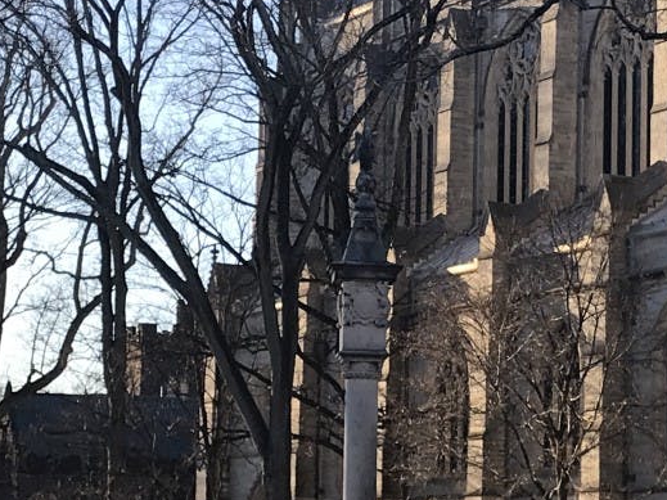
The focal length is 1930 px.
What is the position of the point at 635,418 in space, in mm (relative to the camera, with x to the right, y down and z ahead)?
(6056, 3372, 38494)

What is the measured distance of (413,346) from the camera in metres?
39.7

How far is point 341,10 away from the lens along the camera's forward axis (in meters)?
53.0

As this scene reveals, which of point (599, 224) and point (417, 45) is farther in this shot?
point (599, 224)

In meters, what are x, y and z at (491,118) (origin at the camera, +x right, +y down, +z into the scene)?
(4.17, -3.45, 50.97)

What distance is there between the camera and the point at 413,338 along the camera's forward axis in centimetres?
4109

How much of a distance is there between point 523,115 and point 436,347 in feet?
40.4

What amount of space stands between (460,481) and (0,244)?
42.2ft

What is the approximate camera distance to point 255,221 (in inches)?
1413

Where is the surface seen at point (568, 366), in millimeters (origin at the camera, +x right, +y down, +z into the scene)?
(4331, 2151, 35414)

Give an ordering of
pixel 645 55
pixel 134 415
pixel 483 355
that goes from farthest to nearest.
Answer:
pixel 134 415, pixel 645 55, pixel 483 355

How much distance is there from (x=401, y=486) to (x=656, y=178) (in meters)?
10.1

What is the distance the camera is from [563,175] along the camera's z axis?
46718mm

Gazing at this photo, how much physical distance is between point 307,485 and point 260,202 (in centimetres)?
1790

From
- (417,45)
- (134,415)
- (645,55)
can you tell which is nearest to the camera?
(417,45)

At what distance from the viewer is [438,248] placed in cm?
5049

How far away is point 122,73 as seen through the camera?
110 ft

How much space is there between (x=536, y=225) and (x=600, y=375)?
6353 mm

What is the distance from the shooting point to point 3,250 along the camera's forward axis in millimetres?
48513

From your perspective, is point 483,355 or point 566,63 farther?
point 566,63

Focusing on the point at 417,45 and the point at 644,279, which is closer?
the point at 417,45

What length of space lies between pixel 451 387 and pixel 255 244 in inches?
292

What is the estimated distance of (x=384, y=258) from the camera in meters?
23.4
